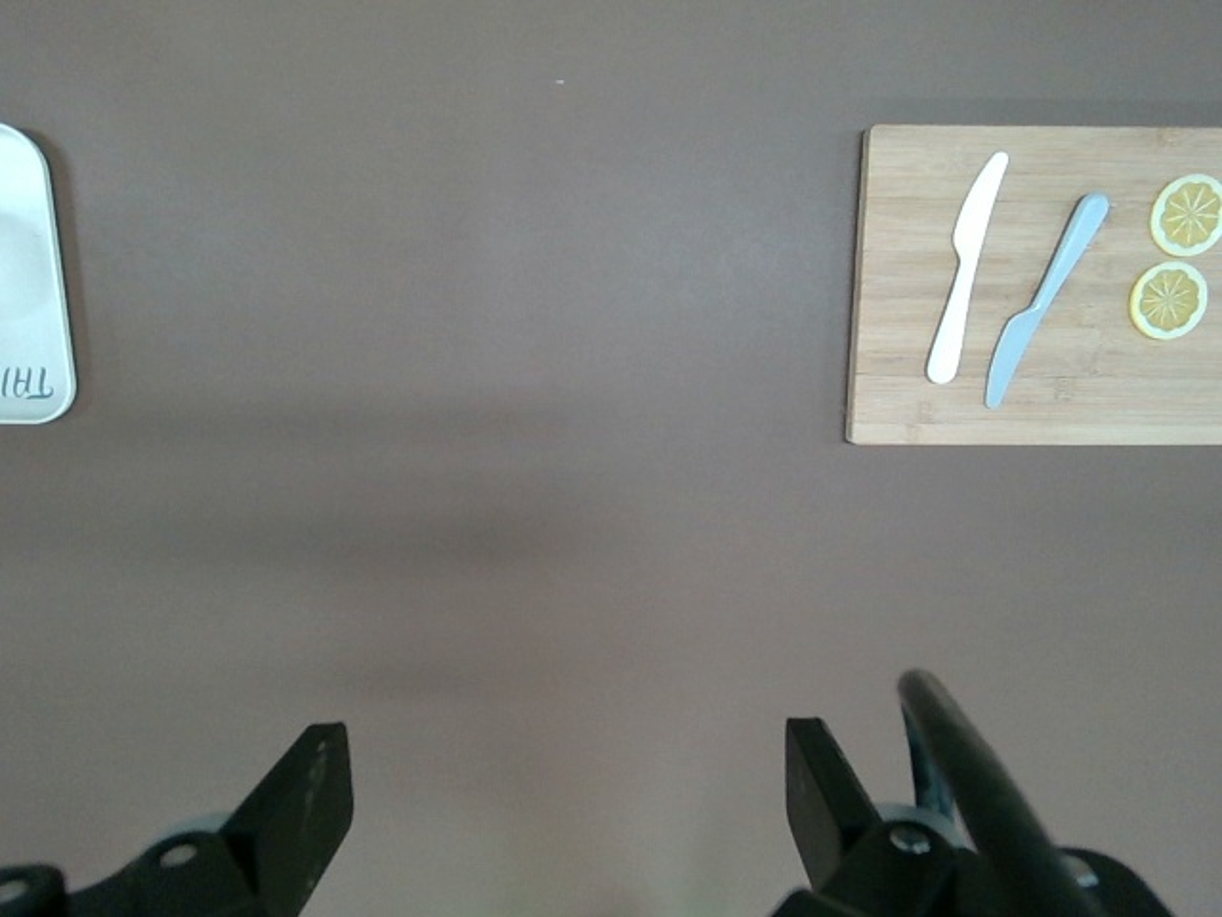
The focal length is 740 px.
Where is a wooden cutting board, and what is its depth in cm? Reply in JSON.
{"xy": [1093, 381], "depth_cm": 57.5}
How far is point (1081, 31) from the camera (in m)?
0.539
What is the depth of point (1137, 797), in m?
0.656
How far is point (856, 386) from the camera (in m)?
0.573
